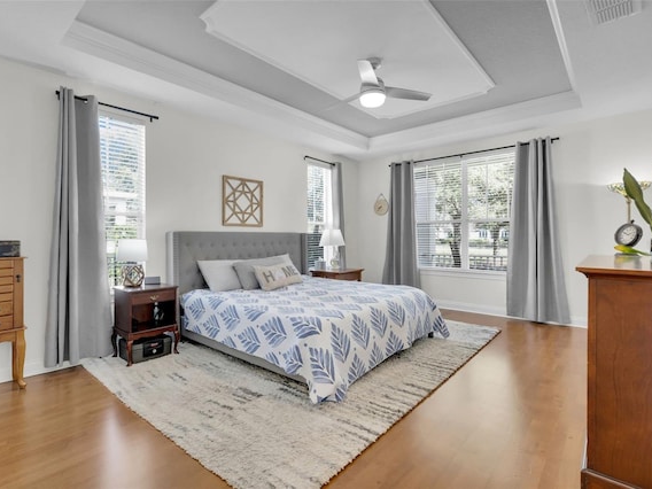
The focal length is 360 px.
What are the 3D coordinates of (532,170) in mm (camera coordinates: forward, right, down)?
(4847, 2745, -988)

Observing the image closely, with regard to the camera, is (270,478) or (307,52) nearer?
(270,478)

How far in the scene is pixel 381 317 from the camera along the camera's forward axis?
3.14m

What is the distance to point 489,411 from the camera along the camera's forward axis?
243cm

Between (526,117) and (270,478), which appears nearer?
(270,478)

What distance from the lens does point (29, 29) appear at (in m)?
2.54

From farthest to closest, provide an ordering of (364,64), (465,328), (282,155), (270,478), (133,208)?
(282,155)
(465,328)
(133,208)
(364,64)
(270,478)

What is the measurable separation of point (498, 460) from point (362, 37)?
3084 mm

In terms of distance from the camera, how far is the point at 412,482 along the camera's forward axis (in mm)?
1729

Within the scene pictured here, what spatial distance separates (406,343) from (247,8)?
10.1 feet

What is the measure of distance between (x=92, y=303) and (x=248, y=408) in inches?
76.1

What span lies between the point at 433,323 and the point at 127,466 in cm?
304

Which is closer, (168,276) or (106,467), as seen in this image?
(106,467)

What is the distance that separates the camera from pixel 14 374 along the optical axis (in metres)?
2.82

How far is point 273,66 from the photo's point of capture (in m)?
3.46

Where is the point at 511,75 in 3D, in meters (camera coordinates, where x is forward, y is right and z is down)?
(3.76, 1.92, -1.75)

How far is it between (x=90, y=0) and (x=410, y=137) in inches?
169

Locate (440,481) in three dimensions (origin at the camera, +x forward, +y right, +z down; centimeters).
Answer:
(174, 55, 114)

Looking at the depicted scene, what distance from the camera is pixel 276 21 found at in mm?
2738

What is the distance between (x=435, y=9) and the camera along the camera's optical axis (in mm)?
2626

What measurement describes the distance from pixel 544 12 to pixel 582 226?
2.99 m

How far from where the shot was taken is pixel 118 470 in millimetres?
1807

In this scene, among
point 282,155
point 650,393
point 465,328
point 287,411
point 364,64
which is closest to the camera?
point 650,393
